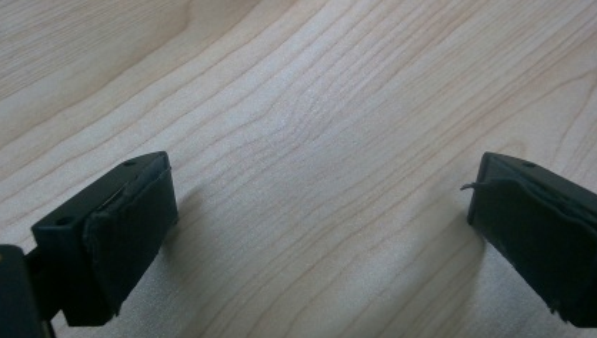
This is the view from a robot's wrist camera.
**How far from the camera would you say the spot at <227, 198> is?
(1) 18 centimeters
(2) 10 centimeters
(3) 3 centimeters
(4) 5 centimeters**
2

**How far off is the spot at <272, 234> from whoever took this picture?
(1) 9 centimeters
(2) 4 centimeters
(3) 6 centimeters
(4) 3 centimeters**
1

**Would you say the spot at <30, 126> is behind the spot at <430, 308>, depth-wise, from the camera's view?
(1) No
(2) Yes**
2

